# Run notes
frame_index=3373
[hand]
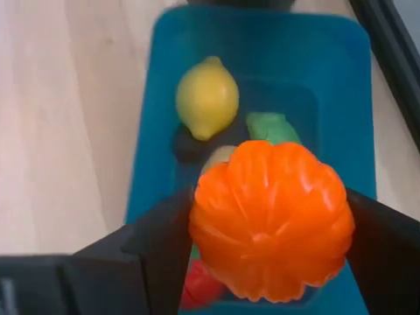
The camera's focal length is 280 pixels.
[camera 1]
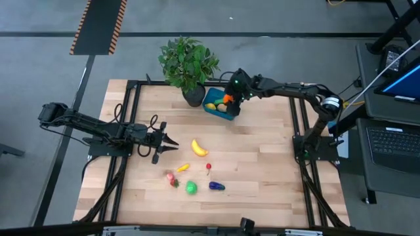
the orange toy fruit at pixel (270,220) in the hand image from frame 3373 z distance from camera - 0.074 m.
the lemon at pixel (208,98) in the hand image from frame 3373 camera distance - 0.182 m.
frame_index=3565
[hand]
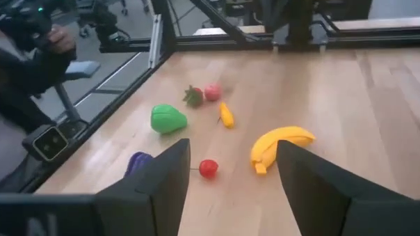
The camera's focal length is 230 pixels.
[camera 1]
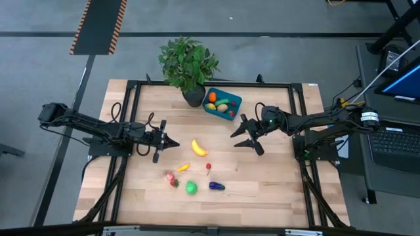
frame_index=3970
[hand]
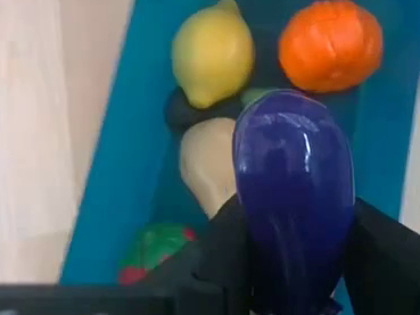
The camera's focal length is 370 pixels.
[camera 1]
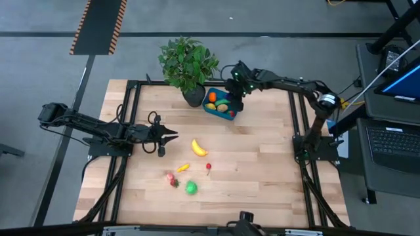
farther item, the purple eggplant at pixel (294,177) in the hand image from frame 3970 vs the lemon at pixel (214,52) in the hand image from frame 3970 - The lemon.
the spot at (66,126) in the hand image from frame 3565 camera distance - 0.394 m.
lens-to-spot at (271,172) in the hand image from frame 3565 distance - 0.294 m.
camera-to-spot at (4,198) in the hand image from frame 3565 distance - 0.034 m.
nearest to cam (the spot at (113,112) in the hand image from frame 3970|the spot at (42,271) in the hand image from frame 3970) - The spot at (113,112) in the hand image from frame 3970.
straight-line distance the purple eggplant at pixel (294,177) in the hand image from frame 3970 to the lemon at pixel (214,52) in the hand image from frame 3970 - 0.122 m.
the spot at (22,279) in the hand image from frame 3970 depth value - 0.223 m.
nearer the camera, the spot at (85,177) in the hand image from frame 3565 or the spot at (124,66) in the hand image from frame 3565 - The spot at (85,177) in the hand image from frame 3565.
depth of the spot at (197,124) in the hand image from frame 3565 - 0.397 m.
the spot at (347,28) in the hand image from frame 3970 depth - 0.165 m.
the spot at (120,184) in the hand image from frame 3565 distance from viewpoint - 0.062 m.
